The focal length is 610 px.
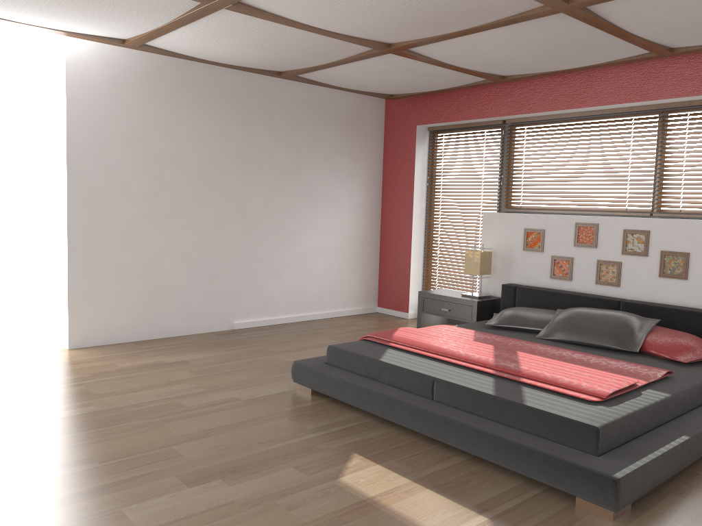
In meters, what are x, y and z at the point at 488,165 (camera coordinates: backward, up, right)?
(-6.12, 0.98, 1.38)

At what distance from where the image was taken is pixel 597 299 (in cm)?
476

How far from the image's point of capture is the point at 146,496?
249cm

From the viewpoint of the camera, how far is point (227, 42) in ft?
14.0

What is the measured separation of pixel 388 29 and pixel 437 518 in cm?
287

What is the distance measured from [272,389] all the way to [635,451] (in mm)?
2205

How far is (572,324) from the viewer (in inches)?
168

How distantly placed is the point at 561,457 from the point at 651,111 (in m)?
3.45

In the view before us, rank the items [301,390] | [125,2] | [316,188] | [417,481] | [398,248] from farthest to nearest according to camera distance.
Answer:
[398,248]
[316,188]
[301,390]
[125,2]
[417,481]

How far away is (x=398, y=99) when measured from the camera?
670cm

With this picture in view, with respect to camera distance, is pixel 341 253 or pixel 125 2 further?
pixel 341 253

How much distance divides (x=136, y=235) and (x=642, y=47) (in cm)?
411

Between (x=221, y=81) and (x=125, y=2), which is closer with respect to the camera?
(x=125, y=2)

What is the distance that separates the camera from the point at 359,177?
6714 mm

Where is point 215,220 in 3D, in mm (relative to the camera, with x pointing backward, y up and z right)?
(-5607, 389, -1249)

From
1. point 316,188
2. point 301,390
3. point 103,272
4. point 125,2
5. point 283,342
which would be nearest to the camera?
point 125,2

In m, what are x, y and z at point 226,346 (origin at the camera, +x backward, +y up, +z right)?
(-5.14, -0.70, -1.05)

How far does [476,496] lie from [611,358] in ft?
5.06

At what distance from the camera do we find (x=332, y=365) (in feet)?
12.9

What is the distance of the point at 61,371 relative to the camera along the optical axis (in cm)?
423

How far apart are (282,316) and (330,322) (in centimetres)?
51

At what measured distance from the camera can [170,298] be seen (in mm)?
5384
